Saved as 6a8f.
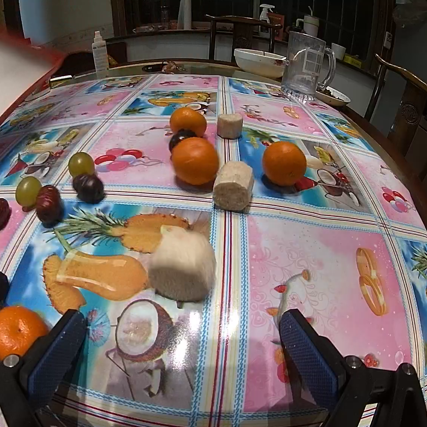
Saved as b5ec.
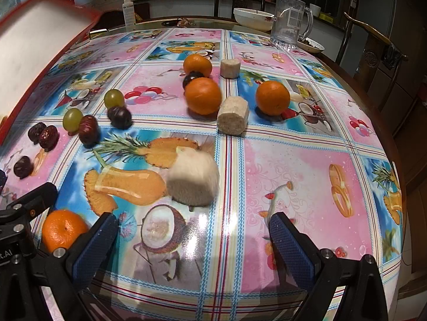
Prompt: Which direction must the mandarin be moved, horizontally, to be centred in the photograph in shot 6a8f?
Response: right

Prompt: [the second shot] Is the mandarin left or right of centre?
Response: left

